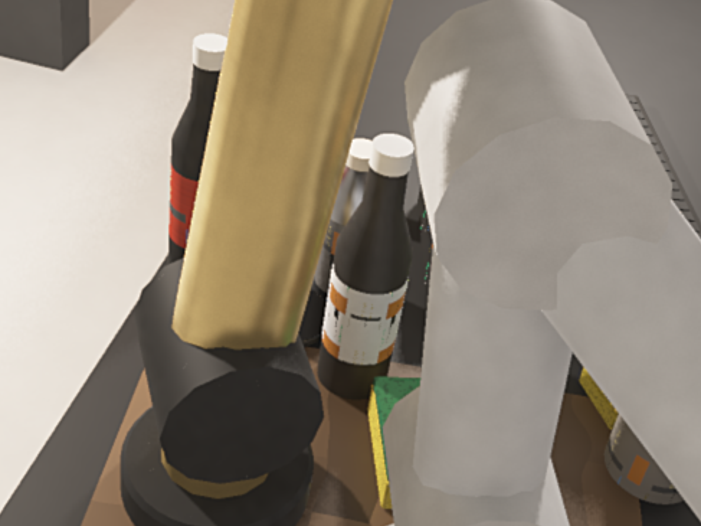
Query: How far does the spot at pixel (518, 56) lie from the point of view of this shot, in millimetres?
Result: Approximately 447 mm.
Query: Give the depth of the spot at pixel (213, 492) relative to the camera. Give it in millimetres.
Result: Depth: 735 mm.
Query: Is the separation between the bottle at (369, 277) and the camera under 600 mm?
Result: no
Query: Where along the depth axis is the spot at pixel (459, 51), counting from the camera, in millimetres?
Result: It's about 470 mm away.
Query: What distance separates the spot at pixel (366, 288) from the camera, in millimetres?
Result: I'd say 802 mm.
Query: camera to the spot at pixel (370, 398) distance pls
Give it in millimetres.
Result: I'd say 857 mm.
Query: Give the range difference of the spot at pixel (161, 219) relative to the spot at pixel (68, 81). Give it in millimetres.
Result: Just about -388 mm.
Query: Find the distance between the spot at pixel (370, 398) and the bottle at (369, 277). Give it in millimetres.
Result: About 117 mm apart.
